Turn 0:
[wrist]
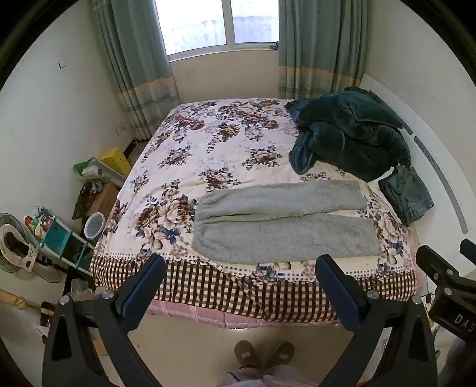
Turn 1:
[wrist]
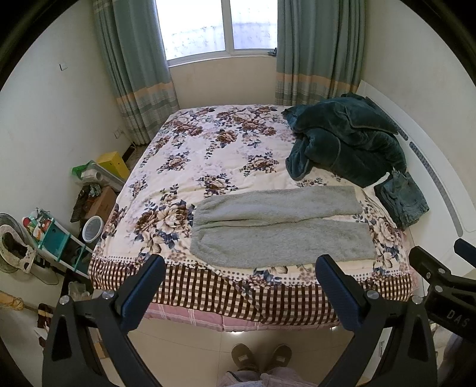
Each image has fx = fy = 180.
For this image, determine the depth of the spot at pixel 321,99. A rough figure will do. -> 1.52m, roughly.
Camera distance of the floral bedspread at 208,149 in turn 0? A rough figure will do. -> Roughly 1.11m.
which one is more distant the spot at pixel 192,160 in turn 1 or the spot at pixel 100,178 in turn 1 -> The spot at pixel 100,178 in turn 1 is the more distant one.
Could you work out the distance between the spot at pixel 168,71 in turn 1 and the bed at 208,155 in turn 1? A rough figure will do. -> 1.22m or so.
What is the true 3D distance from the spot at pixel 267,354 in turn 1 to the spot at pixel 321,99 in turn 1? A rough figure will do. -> Around 2.20m.
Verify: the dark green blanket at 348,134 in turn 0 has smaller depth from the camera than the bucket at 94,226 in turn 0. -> Yes
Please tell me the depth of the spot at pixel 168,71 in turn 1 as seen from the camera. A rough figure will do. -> 1.41m.
